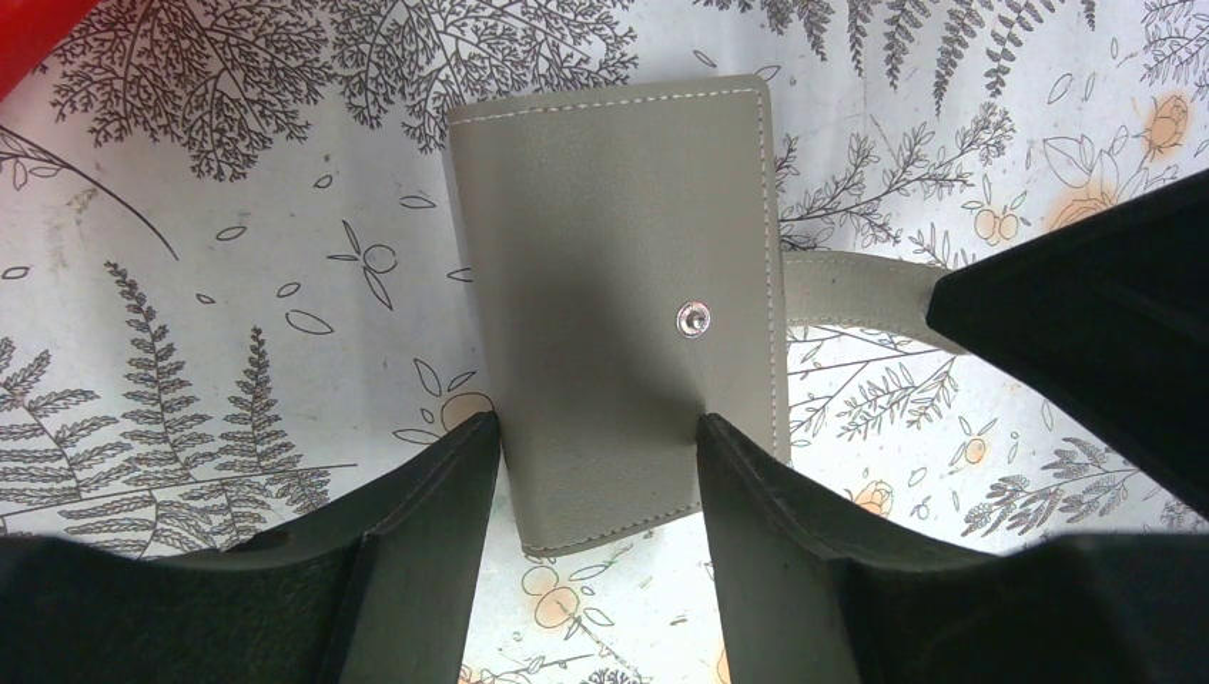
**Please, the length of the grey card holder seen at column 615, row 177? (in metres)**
0.102 m

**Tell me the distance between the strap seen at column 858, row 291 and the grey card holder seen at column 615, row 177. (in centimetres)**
7.6 cm

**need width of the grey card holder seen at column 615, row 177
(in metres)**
0.073 m

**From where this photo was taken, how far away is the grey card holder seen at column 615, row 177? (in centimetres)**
13.1 cm

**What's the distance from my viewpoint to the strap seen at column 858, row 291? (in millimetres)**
163 mm

